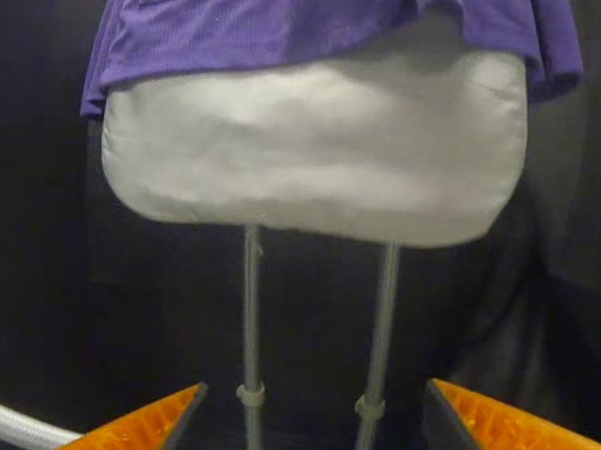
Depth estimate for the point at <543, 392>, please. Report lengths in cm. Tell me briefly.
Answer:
About 69.3 cm.
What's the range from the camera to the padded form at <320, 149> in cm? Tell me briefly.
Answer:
Looks like 27.9 cm.
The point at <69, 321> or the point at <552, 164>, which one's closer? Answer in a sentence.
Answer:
The point at <69, 321> is in front.
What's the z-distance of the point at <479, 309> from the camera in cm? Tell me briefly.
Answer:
Roughly 78.2 cm from the viewpoint.
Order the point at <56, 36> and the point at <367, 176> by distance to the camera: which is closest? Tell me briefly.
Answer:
Closer: the point at <367, 176>
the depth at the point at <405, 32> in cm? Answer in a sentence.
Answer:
I'd estimate 27.3 cm.
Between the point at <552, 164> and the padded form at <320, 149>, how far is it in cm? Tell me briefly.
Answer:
Estimated: 68.8 cm.
